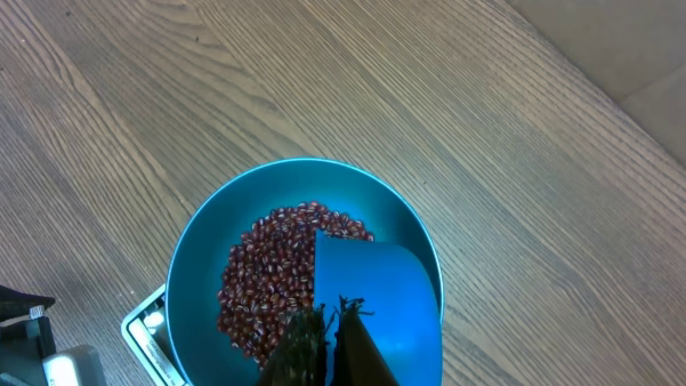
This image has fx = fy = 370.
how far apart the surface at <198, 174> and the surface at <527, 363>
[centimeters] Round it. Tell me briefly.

Around 33 cm.

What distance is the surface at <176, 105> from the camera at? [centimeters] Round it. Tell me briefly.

Close to 35 cm.

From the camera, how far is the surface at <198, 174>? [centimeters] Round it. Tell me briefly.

34 cm from the camera.

